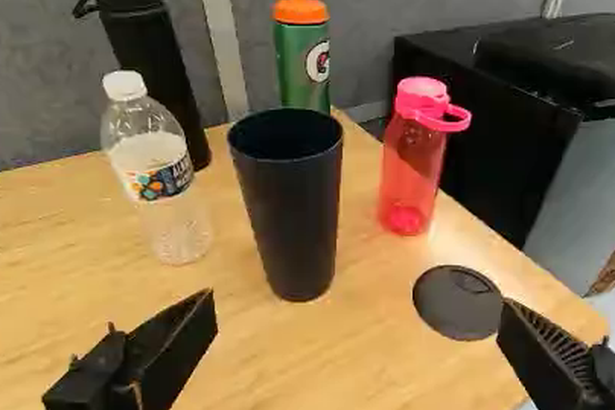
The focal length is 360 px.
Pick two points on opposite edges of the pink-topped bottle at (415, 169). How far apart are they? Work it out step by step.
Actual size ≈ 17.1 cm
Edge pixels: (399, 233), (439, 82)
Size in the image = √((439 − 399)² + (233 − 82)²) = 156 px
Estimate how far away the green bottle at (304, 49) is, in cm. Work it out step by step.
Actual size ≈ 6.8 cm
Edge pixels: (275, 50), (327, 49)
Size in the image = √((327 − 275)² + (50 − 49)²) = 52 px
Depth = focal length × actual size ÷ size in the image = 360 × 6.8 ÷ 52 = 47.1 cm
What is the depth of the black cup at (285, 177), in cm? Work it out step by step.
Actual size ≈ 17.7 cm
Edge pixels: (285, 108), (285, 299)
Size in the image = 299 − 108 = 191 px
Depth = focal length × actual size ÷ size in the image = 360 × 17.7 ÷ 191 = 33.4 cm
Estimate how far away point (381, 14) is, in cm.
70.7
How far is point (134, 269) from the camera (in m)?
0.394
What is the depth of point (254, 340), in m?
0.332
